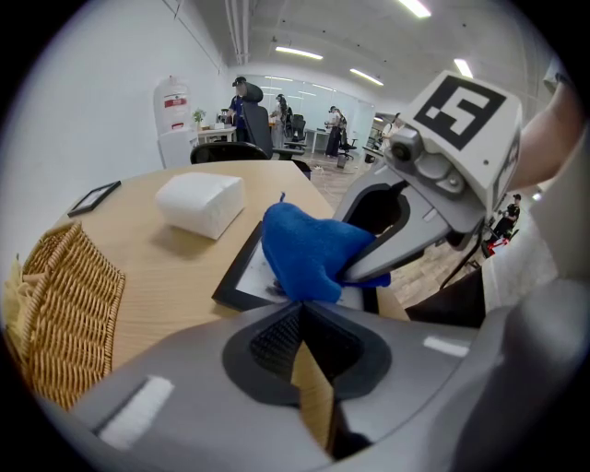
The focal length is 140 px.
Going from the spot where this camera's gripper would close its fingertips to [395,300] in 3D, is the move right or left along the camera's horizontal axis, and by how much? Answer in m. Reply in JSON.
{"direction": "right", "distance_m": 0.110}

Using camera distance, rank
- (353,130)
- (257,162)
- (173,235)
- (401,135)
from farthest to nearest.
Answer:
(353,130) → (257,162) → (173,235) → (401,135)

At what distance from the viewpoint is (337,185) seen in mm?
2314

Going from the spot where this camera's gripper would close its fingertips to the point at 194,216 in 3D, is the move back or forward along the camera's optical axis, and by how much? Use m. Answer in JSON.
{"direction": "forward", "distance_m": 0.025}

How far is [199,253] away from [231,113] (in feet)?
12.148

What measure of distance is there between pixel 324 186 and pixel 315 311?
232.3 centimetres

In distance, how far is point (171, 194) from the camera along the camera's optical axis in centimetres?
13.6

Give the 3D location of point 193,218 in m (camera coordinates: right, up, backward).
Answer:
(-0.119, 0.020, -0.138)

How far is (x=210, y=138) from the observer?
192.2 cm

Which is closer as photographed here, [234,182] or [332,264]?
[332,264]

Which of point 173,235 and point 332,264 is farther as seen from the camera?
point 173,235

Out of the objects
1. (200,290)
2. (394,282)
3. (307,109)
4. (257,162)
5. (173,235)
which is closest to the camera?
(200,290)

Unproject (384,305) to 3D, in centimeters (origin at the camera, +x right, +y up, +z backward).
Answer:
(9.9, -7.8, -13.0)

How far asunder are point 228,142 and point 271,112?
4.145 meters

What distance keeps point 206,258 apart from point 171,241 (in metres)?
0.070

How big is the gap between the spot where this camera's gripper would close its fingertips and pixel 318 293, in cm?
1.8

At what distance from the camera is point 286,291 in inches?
4.15

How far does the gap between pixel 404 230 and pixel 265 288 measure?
0.128 m

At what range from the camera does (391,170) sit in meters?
0.111

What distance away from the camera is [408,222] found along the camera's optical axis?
8.9 centimetres

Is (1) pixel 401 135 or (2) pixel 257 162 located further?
(2) pixel 257 162

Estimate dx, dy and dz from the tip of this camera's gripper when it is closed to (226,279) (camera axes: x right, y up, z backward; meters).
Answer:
(-0.074, 0.012, -0.010)

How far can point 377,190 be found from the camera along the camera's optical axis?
0.118m

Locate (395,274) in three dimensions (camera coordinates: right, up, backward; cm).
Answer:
(94.3, -36.9, -113.5)

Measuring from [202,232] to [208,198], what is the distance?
0.149 feet

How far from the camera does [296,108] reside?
3.312 metres

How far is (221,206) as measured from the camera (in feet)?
0.523
